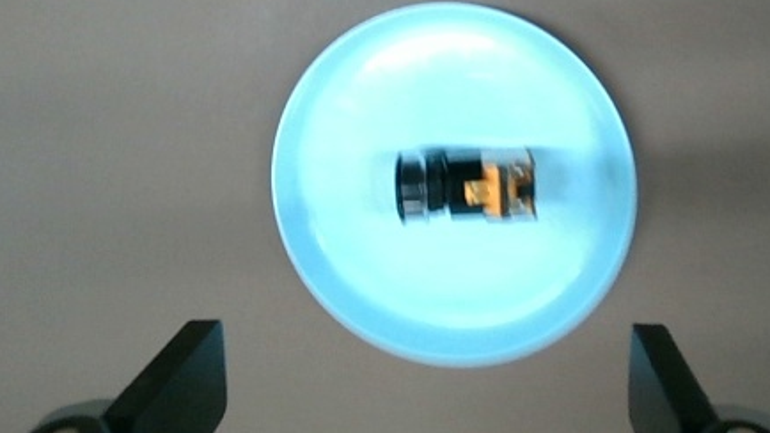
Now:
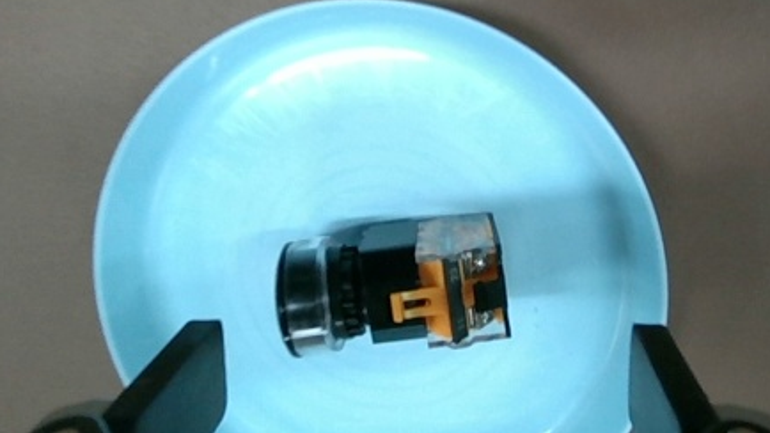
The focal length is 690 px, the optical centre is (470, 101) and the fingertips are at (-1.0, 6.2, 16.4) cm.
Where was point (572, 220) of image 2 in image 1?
[579, 155]
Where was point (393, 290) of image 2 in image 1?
[466, 179]
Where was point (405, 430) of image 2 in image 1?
[463, 282]
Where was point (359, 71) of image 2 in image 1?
[449, 50]
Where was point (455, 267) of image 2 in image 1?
[505, 172]
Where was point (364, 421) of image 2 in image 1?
[437, 274]
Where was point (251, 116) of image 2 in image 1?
[377, 74]
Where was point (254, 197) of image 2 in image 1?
[376, 125]
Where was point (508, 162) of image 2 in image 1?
[540, 114]
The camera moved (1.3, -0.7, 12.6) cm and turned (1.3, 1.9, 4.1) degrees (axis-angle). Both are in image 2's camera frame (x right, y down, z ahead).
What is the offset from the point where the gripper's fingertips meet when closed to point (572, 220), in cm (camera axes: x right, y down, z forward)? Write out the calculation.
Same point in image 1: (579, 155)
Lens distortion: small
With the camera's turn undone = (579, 155) rotated by (-1.3, -1.9, -4.1) degrees = (560, 163)
Shift in y = 163 - 220 = -57 px
Pixels from centre = 163 - 101 = 62 px
Depth = (focal length * move down - pixels from centre * move ahead) / shift = (690 * (-0.7) - 62 * 12.6) / (-57) = (-483 - 781.2) / (-57) = -1264.2 / (-57) = 22.2 cm
Right of the camera = (x - centre x) * depth / focal length = (572 - 470) * 22.2 / 690 = 3.3 cm
Down from the camera = (y - centre y) * depth / focal length = (220 - 101) * 22.2 / 690 = 3.8 cm
Offset = (right, down, depth) - fingertips = (3.3, 3.8, 22.2) - (-1.0, 6.2, 16.4) = (4.3, -2.4, 5.8) cm
Between the fingers? no
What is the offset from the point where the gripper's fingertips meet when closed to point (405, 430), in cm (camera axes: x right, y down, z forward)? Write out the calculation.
Same point in image 1: (463, 282)
Lens distortion: small
With the camera's turn undone = (463, 282) rotated by (-1.3, -1.9, -4.1) degrees = (454, 300)
Shift in y = 300 - 430 = -130 px
Pixels from centre = 300 - 101 = 199 px
Depth = (focal length * move down - pixels from centre * move ahead) / shift = (690 * (-0.7) - 199 * 12.6) / (-130) = (-483 - 2507.4) / (-130) = -2990.4 / (-130) = 23.0 cm
Right of the camera = (x - centre x) * depth / focal length = (405 - 470) * 23.0 / 690 = -2.2 cm
Down from the camera = (y - centre y) * depth / focal length = (430 - 101) * 23.0 / 690 = 11.0 cm
Offset = (right, down, depth) - fingertips = (-2.2, 11.0, 23.0) - (-1.0, 6.2, 16.4) = (-1.2, 4.8, 6.6) cm
Between the fingers? no
